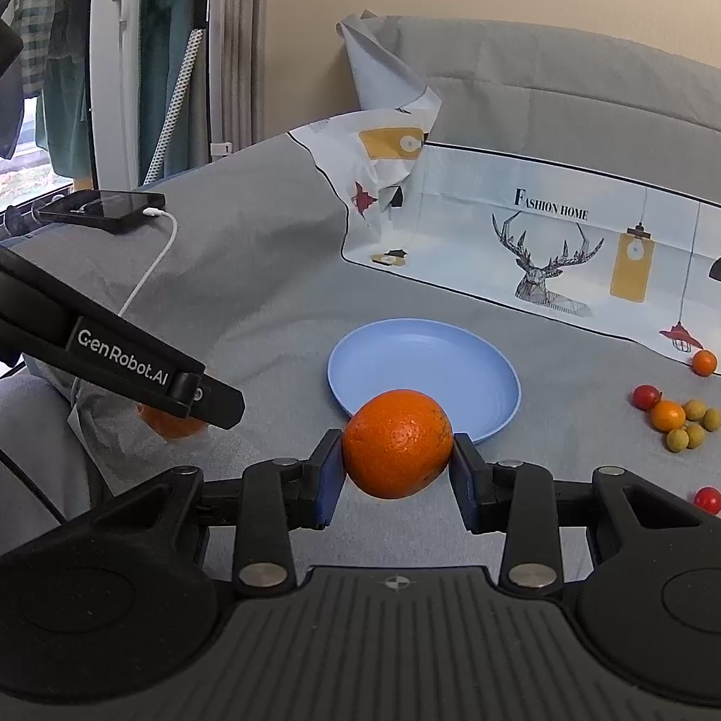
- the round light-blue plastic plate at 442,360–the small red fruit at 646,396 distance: 9.5 inches
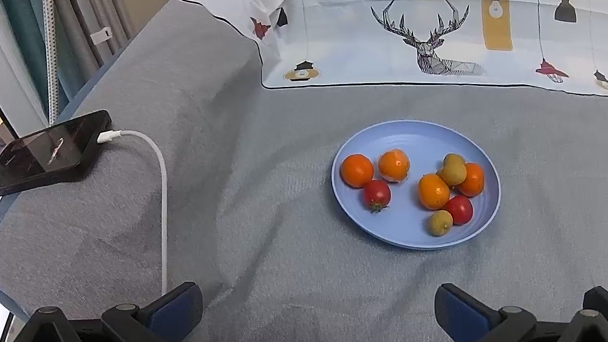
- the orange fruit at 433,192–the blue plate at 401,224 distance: 1.9 inches
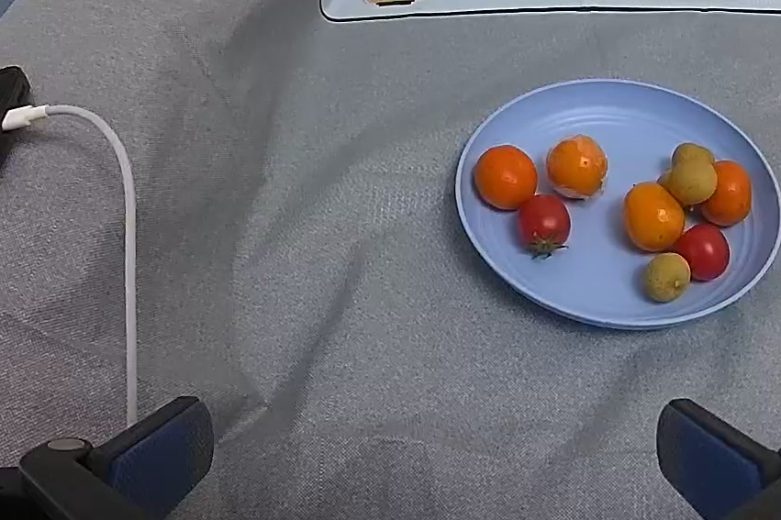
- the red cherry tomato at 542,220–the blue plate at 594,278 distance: 1.7 inches
